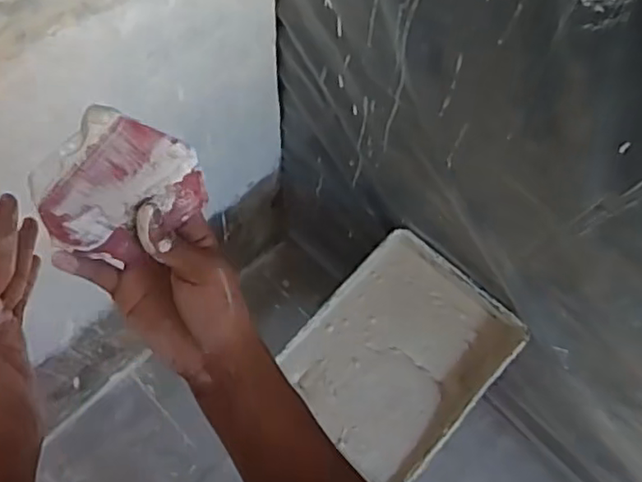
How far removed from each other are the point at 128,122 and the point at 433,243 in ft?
2.418

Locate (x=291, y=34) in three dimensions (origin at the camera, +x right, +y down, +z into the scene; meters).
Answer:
(-0.041, -0.285, 0.883)

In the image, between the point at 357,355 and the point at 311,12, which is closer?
the point at 311,12

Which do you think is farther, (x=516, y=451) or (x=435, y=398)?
(x=516, y=451)

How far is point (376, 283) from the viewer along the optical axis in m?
1.076

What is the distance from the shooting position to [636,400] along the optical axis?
923mm

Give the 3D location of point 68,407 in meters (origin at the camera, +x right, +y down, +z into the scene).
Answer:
(-0.549, 0.362, 1.373)

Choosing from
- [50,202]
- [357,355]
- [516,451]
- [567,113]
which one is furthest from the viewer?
[516,451]

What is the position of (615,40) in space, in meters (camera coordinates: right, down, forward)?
(0.235, -0.160, 0.523)

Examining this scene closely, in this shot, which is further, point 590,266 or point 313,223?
point 313,223

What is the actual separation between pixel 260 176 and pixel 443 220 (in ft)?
1.317

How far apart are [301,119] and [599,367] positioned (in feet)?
1.948

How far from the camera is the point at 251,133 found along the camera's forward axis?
42.52 inches

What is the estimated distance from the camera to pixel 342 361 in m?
1.017

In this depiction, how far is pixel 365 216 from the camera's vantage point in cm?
114.5

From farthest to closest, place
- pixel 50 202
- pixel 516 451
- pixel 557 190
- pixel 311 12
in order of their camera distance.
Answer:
pixel 516 451, pixel 311 12, pixel 557 190, pixel 50 202

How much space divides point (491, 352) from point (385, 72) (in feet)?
1.588

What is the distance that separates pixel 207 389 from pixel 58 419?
108.9 centimetres

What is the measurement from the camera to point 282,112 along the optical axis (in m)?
1.107

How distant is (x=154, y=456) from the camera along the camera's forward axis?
1.429 meters

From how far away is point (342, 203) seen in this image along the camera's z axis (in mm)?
1188

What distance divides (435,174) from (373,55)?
18.6 centimetres

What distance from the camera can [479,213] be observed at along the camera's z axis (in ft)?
2.889
